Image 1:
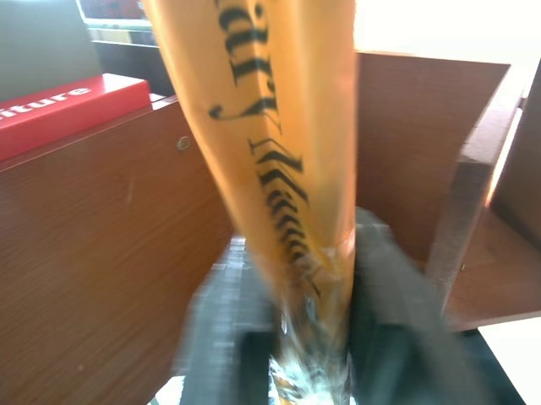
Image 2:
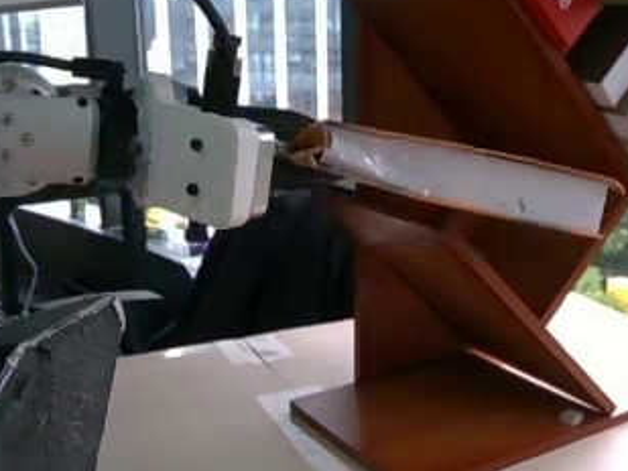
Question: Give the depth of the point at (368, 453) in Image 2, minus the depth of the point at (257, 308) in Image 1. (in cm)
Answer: 45.5 cm

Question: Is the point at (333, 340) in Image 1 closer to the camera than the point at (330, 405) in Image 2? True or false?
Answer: true

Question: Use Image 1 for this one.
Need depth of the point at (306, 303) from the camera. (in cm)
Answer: 6.1 cm

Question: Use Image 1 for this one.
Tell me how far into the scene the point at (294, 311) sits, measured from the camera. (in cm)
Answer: 6.2 cm

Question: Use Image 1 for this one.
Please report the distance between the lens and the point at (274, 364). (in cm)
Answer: 6.6 cm

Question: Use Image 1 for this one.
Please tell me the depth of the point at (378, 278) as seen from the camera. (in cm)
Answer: 6.4 cm

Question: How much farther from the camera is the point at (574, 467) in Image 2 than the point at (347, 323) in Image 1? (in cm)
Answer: 42.4 cm

